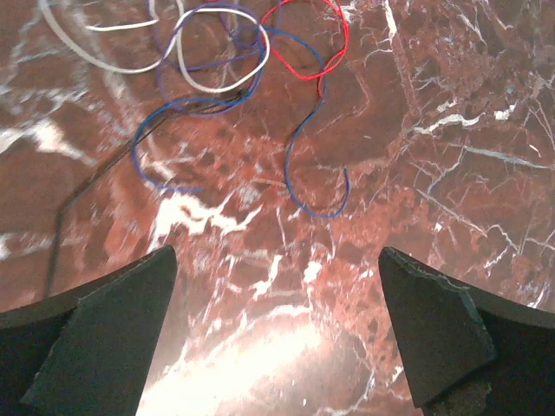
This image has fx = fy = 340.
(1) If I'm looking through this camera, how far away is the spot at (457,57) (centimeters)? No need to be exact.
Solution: Maybe 39cm.
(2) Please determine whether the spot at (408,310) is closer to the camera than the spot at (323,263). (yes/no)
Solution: Yes
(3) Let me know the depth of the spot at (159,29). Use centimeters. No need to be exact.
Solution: Roughly 25cm.
